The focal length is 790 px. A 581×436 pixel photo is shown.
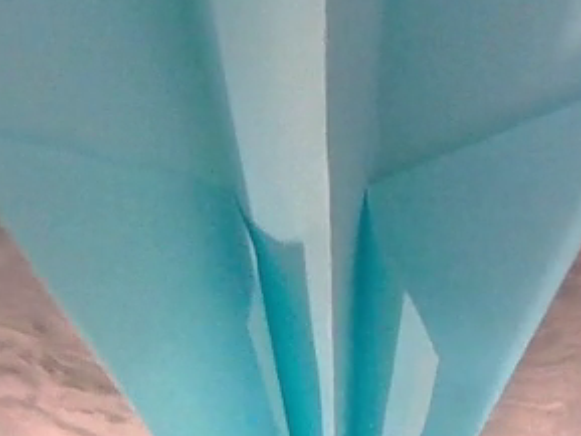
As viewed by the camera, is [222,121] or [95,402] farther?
[95,402]

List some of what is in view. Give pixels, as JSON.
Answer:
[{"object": "paper plane", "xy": [310, 95]}]

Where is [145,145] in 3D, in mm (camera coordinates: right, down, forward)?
(-24, -12, 129)

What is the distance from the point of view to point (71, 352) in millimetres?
150

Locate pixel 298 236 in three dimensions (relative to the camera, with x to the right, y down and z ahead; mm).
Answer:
(1, 3, 125)

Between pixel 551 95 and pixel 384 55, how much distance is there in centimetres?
3.1

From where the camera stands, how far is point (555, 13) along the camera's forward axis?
14.0 centimetres

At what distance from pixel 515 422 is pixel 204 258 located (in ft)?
0.236

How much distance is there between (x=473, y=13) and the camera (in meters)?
0.138

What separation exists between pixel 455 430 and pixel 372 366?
0.023m

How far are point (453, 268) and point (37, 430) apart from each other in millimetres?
85

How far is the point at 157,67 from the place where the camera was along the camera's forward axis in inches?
5.02

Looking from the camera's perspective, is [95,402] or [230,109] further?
[95,402]

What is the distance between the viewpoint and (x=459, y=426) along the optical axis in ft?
0.464

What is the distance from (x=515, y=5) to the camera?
0.455ft

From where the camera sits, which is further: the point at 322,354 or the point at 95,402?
the point at 95,402

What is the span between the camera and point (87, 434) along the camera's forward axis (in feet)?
0.502

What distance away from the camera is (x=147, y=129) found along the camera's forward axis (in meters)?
0.128
